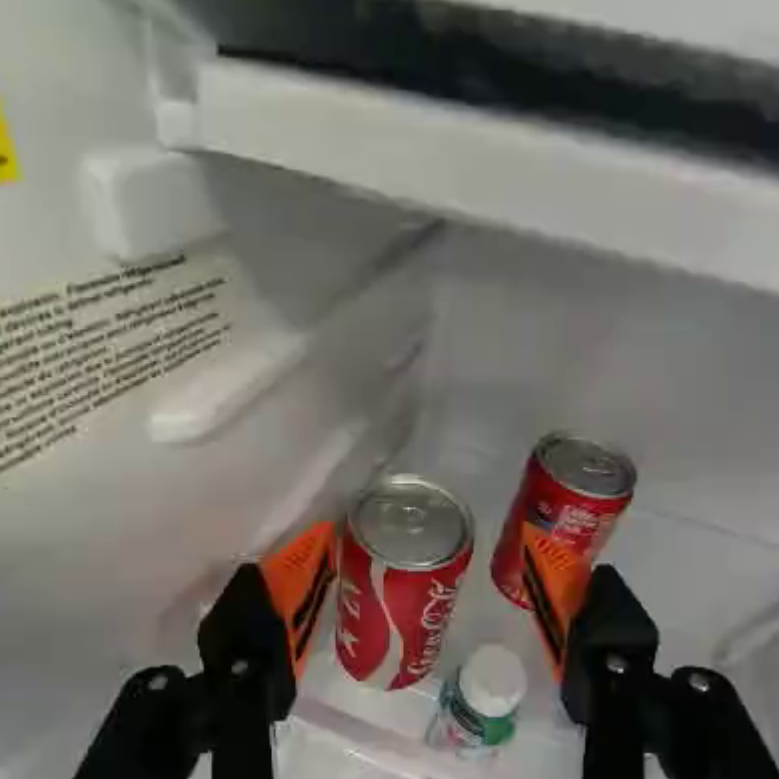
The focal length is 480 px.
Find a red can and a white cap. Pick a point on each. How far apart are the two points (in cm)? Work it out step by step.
Red can: at (410, 530), depth ≈ 20.1 cm
White cap: at (494, 680), depth ≈ 29.5 cm
Gap in the image plane ≈ 11.7 cm
Depth gap = 29.5 - 20.1 = 9.4 cm
Distance = √(gap in the image plane² + depth gap²) = √(11.7² + 9.4²) = 15.0 cm
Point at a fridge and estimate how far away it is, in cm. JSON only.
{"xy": [330, 226], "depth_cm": 18.4}
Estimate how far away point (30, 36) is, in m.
0.074
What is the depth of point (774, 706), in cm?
41.2
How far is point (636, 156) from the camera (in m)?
0.079
